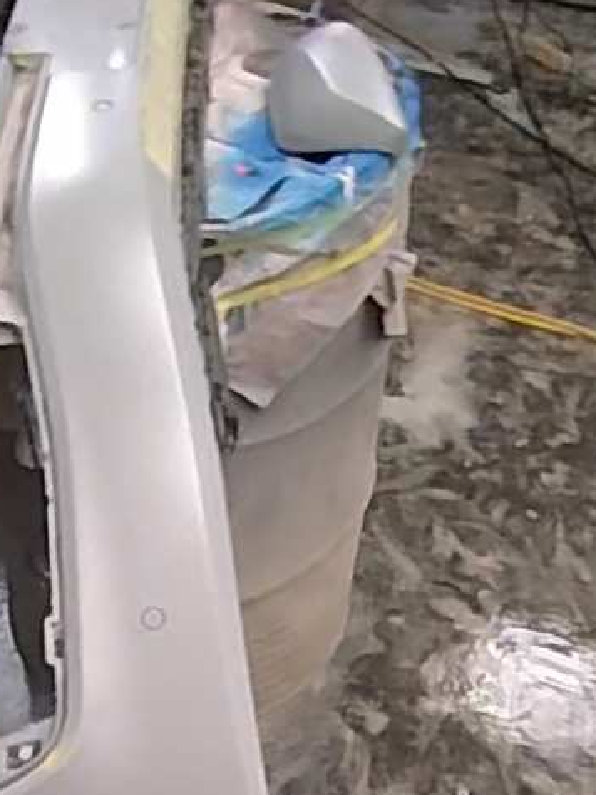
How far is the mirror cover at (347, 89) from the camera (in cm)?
119.8
